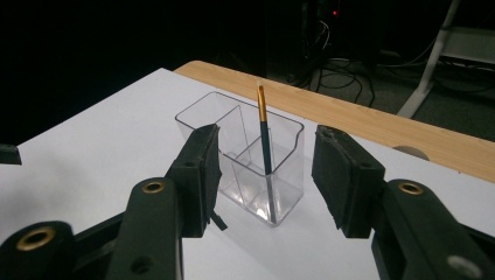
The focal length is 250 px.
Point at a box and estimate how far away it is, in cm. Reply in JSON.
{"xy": [266, 195], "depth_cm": 23.0}
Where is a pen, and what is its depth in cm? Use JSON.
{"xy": [262, 105], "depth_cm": 24.7}
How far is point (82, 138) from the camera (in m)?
0.452
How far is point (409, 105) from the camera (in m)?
1.388
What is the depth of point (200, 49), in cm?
141.0
